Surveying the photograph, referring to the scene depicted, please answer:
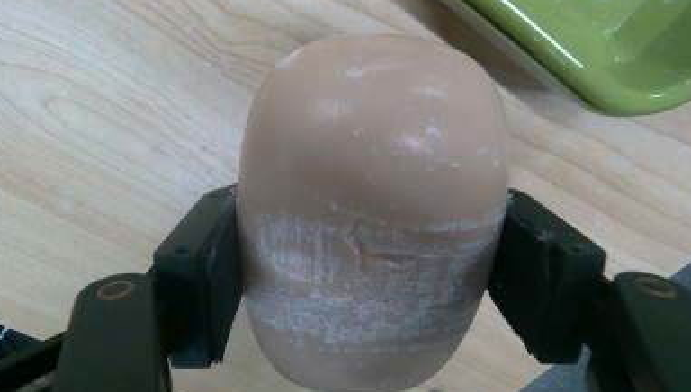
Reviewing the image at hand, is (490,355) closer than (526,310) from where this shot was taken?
No

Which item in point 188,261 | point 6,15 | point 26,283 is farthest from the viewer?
point 26,283

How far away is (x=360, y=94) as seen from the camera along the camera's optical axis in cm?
6.4

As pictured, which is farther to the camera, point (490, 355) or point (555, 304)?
point (490, 355)

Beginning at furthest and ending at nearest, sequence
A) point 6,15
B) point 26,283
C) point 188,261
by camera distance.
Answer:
point 26,283
point 6,15
point 188,261

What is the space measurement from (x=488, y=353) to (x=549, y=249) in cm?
14.4

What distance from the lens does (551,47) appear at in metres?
0.097

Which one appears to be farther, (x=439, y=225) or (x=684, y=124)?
(x=684, y=124)

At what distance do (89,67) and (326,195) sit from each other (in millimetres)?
118

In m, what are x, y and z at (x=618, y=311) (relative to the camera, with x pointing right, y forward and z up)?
(0.043, 0.062, -0.018)

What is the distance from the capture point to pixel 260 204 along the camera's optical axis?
0.239ft

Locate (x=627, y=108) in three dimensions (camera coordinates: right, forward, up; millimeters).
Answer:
(74, 104, 23)

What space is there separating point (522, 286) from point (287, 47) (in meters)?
0.102

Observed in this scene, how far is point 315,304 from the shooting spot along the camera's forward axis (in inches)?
3.03

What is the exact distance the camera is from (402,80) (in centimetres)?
6.5

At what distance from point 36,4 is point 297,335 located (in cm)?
13.7

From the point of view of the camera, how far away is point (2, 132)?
5.73 inches

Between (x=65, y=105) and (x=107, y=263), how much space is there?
0.071 m

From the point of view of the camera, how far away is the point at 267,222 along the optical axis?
0.074m

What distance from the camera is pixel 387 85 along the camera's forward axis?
64 millimetres

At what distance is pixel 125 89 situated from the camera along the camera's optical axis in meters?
0.138

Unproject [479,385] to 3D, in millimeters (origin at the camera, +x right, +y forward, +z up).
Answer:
(70, 203, -99)
